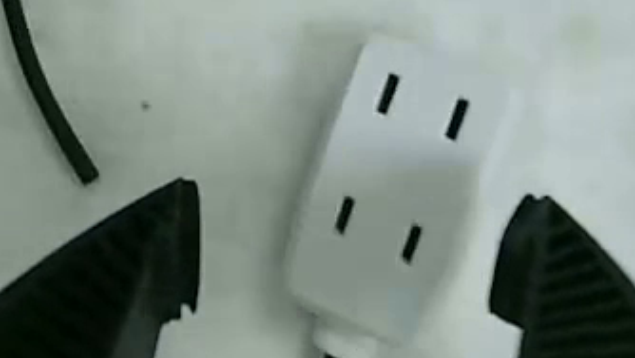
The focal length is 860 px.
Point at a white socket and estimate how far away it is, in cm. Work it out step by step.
Pixel: (398, 200)
Opposite edges: (333, 354), (446, 55)
Span in pixels = sqrt((446 - 333)^2 + (354 - 55)^2) = 320 px
True span: about 5.8 cm
Distance from the camera = focal length * true span / span in pixels = 860 * 5.8 / 320 = 15.6 cm
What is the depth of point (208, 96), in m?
0.18
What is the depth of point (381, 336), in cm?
14.7
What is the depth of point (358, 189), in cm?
14.7
